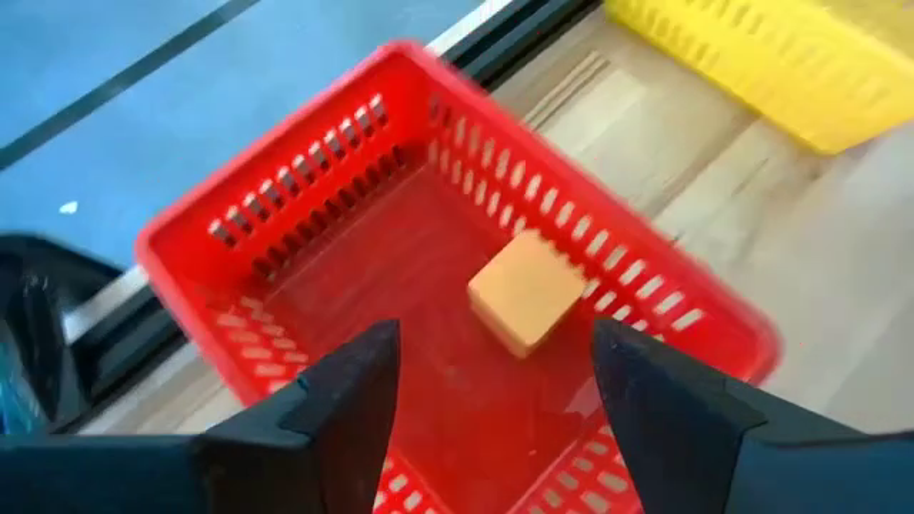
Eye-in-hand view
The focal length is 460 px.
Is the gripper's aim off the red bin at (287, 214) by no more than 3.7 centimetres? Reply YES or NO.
NO
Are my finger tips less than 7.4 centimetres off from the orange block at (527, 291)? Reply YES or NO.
YES
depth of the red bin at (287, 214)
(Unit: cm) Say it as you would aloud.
seventeen centimetres
